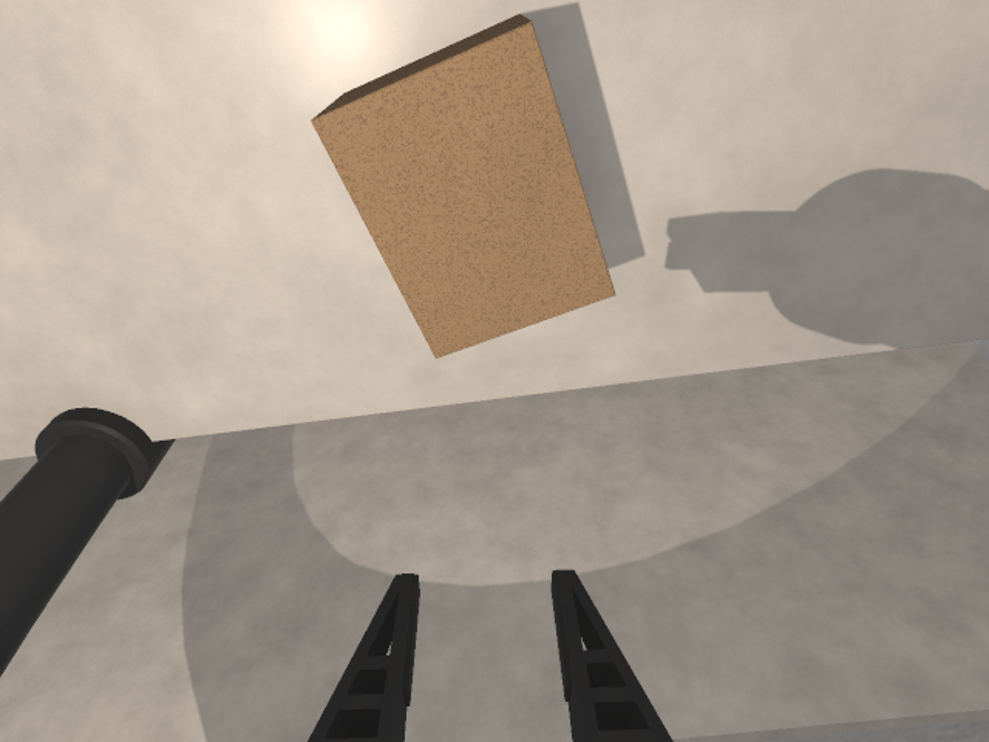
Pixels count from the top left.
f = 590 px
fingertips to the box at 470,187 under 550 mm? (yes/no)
yes

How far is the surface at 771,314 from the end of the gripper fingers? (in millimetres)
412

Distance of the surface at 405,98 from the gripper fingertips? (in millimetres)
244

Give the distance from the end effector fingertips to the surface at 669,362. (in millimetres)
391

